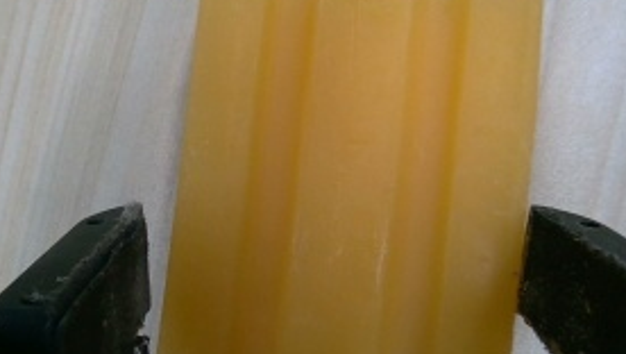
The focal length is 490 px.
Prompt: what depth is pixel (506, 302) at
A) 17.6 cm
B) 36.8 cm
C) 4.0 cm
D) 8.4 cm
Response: D)

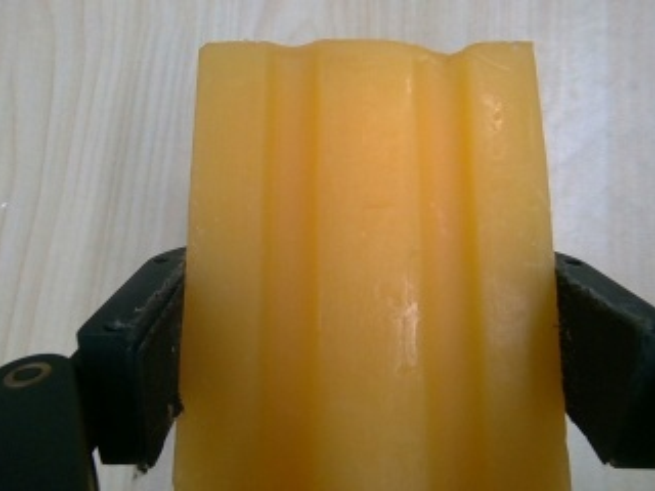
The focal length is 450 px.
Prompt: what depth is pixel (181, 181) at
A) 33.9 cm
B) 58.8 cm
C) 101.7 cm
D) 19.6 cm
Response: D)

